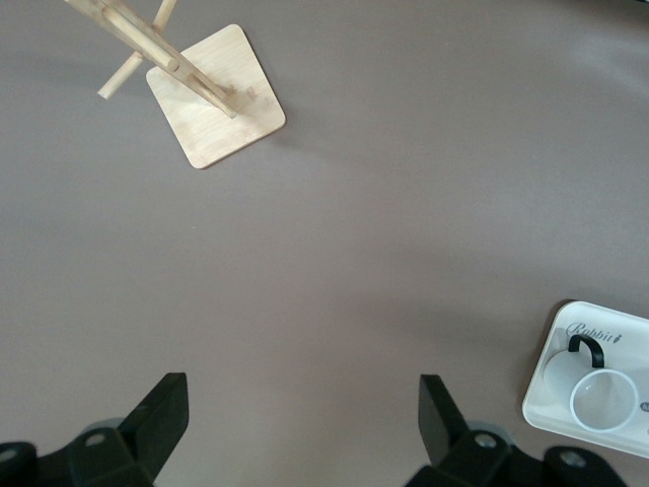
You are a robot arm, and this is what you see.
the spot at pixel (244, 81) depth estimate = 58 cm
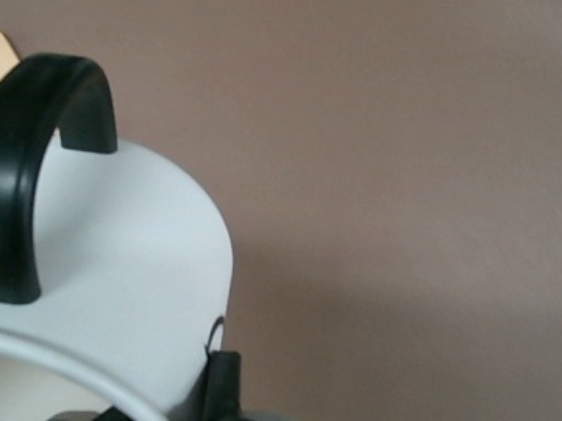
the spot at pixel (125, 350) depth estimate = 13 cm
